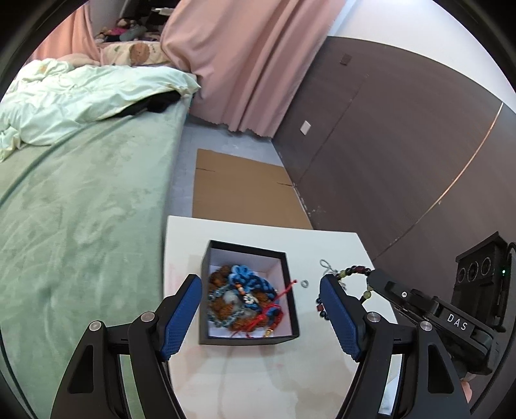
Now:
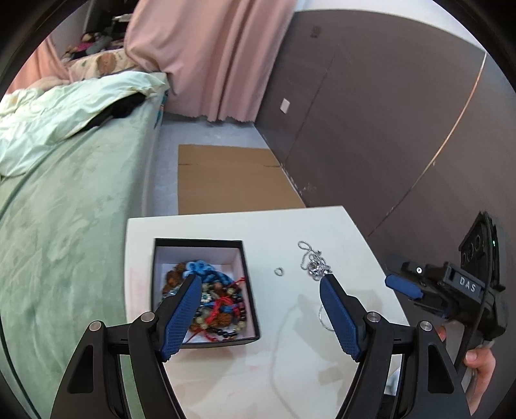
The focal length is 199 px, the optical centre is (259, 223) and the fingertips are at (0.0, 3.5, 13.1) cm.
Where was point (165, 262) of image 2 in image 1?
[213, 264]
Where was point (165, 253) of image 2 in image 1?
[217, 255]
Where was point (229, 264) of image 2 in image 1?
[265, 272]
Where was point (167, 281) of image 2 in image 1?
[212, 282]
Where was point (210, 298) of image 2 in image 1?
[252, 301]
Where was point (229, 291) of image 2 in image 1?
[270, 296]
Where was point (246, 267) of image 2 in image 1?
[289, 277]
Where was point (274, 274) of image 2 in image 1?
[300, 285]
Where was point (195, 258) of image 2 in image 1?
[239, 262]
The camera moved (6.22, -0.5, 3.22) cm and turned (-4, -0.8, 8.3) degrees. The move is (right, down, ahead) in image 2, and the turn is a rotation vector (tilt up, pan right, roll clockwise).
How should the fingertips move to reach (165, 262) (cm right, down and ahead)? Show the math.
Match in image 1: (213, 264)
Lens distortion: too large to triangulate
Estimated depth ≈ 23.1 cm
Right of the camera ≈ -12.0 cm
Down from the camera ≈ 5.0 cm
From the fingertips = (right, down, depth) − fingertips = (-12.0, 5.0, 23.1) − (0.0, 3.5, 13.1) = (-12.0, 1.5, 10.0) cm
Would closing now pinch that exact spot? no
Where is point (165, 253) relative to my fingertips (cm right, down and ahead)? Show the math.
Match in image 1: (217, 255)
Lens distortion: too large to triangulate
Estimated depth ≈ 21.6 cm
Right of the camera ≈ -11.1 cm
Down from the camera ≈ 3.5 cm
From the fingertips = (right, down, depth) − fingertips = (-11.1, 3.5, 21.6) − (0.0, 3.5, 13.1) = (-11.1, 0.0, 8.5) cm
Would closing now pinch that exact spot? no
